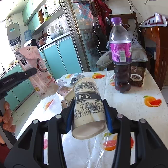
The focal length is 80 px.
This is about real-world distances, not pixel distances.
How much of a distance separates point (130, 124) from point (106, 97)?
0.213 metres

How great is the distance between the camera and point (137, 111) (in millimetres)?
185

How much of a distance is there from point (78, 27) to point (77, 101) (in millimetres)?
562

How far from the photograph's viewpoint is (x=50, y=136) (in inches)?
1.99

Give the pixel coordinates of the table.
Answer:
[135, 103]

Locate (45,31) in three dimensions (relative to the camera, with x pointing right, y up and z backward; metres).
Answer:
(-1.017, 1.323, -1.516)

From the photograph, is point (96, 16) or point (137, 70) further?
point (96, 16)

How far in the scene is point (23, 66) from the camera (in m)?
0.155

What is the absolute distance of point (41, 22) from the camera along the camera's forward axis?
112.5 cm

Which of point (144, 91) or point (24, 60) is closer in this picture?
point (24, 60)

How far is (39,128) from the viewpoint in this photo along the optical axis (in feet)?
0.201

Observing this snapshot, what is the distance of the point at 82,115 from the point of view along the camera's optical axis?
8.5 centimetres

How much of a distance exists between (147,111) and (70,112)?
221mm

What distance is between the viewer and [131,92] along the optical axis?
0.252 metres

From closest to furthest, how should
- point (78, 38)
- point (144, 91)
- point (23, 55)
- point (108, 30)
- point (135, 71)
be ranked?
point (23, 55) < point (144, 91) < point (135, 71) < point (78, 38) < point (108, 30)

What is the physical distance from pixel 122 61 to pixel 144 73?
0.180m

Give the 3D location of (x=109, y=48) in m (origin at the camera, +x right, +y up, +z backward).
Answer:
(0.239, 0.339, -0.676)

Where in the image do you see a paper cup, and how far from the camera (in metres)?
(88, 105), 0.093 metres

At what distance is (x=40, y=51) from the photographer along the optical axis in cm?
118.5
